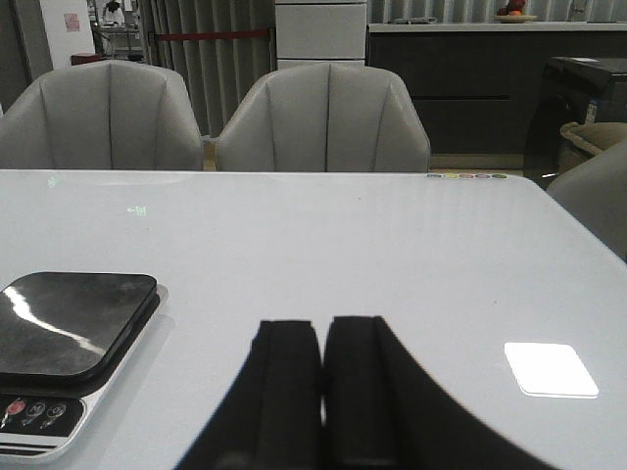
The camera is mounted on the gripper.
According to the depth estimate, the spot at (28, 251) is 23.6 inches from the camera.
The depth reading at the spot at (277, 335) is 4.3 inches.
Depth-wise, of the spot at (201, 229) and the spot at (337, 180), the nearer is the spot at (201, 229).
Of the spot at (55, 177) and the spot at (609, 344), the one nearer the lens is the spot at (609, 344).
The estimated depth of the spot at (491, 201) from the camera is 28.9 inches.
